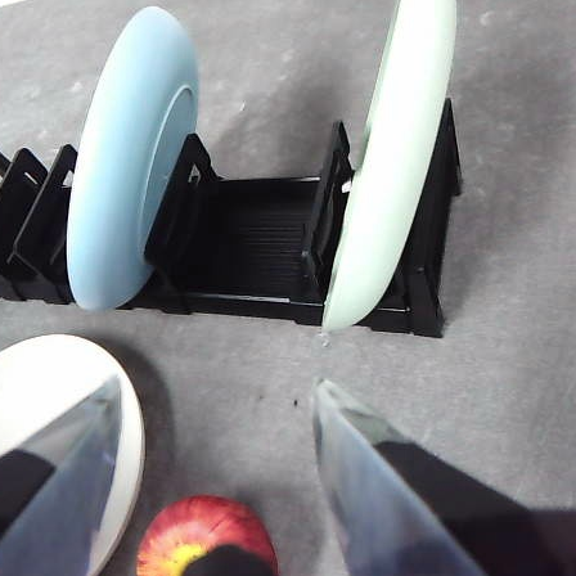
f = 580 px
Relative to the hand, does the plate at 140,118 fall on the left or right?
left
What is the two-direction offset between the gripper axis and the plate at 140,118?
left by 40 millimeters, up by 43 millimeters
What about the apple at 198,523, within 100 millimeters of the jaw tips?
no
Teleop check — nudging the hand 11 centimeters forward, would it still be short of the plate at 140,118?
yes
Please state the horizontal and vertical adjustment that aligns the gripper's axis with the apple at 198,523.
left by 10 millimeters, down by 144 millimeters
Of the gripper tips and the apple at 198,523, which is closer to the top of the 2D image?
the gripper tips
